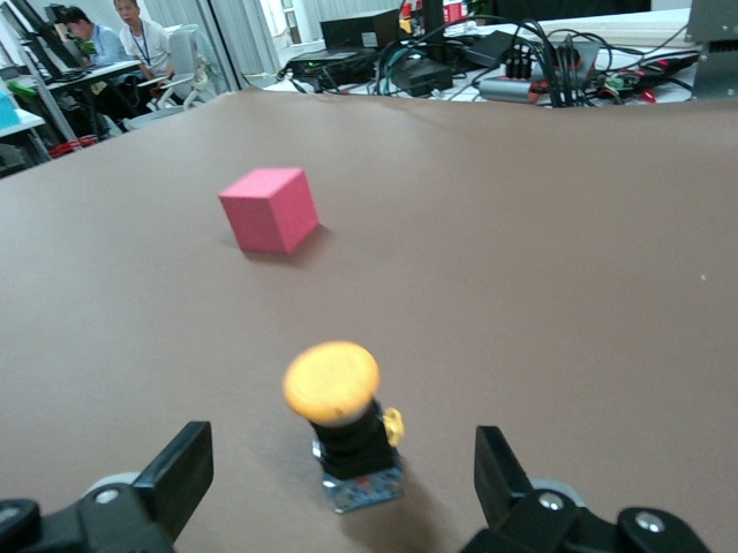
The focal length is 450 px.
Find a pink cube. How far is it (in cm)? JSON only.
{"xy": [270, 207], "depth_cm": 38.8}
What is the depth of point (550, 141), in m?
0.512
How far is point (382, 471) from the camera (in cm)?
19.7
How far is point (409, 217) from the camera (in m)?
0.428
